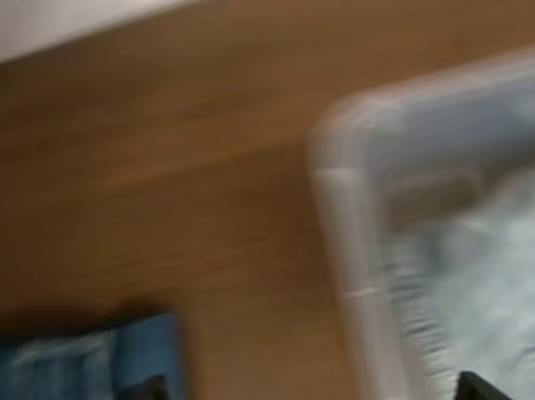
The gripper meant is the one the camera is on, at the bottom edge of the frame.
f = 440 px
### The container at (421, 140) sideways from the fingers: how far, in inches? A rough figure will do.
2 in right

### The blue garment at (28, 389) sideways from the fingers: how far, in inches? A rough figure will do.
8 in left

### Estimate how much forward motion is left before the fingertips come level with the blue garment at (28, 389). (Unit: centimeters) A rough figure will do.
17 cm

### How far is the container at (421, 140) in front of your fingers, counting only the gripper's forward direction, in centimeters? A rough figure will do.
17 cm

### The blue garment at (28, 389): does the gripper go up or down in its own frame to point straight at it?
down

